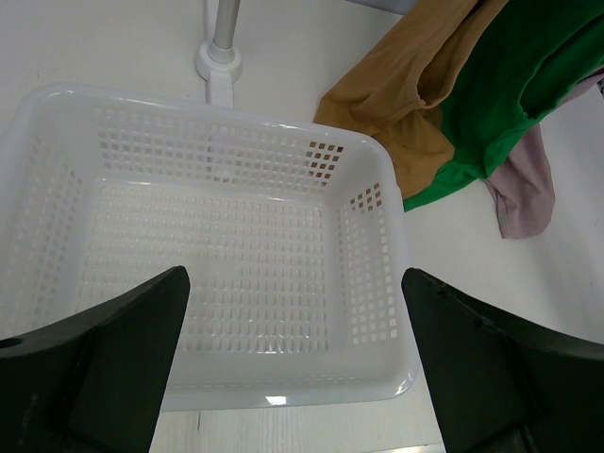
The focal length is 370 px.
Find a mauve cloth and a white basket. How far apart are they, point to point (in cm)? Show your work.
Mauve cloth: at (521, 188), depth ≈ 57.7 cm
White basket: at (125, 186), depth ≈ 40.6 cm
Difference in the image plane ≈ 54.3 cm
Depth difference = 57.7 − 40.6 = 17.1 cm
Total distance = √(difference in the image plane² + depth difference²) = √(54.3² + 17.1²) = 56.9 cm
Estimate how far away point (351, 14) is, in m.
0.649
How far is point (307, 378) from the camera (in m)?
0.315
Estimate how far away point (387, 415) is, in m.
0.398
